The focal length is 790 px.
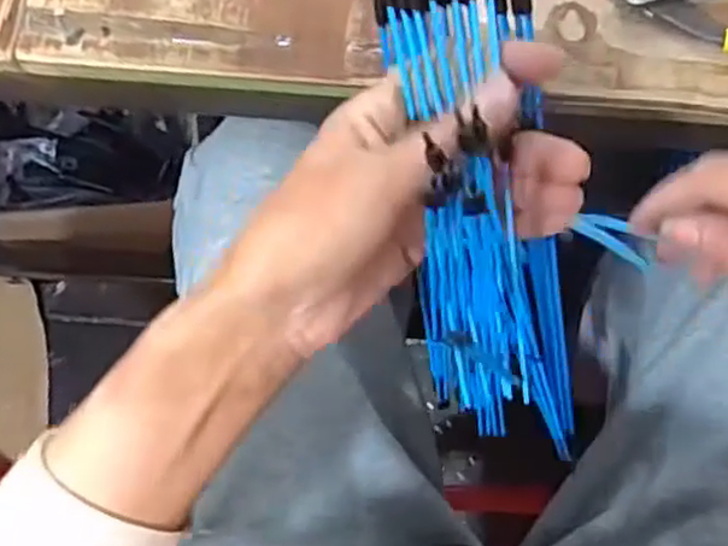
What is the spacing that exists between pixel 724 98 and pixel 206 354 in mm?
274

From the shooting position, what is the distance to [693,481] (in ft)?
1.416

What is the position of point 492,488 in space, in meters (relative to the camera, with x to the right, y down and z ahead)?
(0.172, 0.282, 1.029)

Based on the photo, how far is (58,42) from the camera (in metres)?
0.416

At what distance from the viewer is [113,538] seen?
315 millimetres

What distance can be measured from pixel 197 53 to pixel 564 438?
0.276 m

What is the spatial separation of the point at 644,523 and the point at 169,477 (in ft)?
0.920

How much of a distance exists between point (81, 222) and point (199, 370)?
0.789m

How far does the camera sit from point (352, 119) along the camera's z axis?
30.2 cm

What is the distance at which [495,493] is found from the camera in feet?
3.372

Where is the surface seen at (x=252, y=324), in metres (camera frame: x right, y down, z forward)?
(-0.038, 0.018, 0.289)

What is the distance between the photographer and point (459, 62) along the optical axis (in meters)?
0.295

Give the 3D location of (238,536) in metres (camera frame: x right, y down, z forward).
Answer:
(-0.063, 0.138, 0.434)

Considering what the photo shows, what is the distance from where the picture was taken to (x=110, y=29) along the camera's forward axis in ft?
1.364

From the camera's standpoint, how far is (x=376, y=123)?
0.996 ft

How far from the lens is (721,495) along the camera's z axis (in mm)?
425

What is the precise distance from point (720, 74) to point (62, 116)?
2.700 feet
